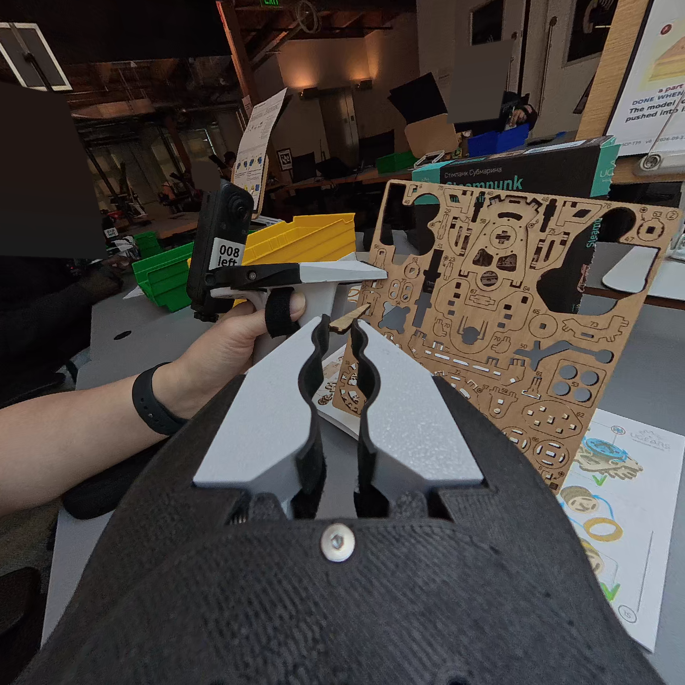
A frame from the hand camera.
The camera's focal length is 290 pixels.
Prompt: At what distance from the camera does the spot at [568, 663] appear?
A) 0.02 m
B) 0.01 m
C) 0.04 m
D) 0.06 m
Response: C

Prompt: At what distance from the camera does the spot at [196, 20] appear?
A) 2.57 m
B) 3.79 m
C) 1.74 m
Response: B

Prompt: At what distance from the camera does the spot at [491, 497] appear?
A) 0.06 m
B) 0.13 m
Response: A

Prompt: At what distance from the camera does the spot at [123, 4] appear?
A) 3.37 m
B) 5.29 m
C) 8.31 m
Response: A

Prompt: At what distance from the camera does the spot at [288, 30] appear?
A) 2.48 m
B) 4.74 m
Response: B

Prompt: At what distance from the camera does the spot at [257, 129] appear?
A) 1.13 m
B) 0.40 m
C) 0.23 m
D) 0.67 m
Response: A

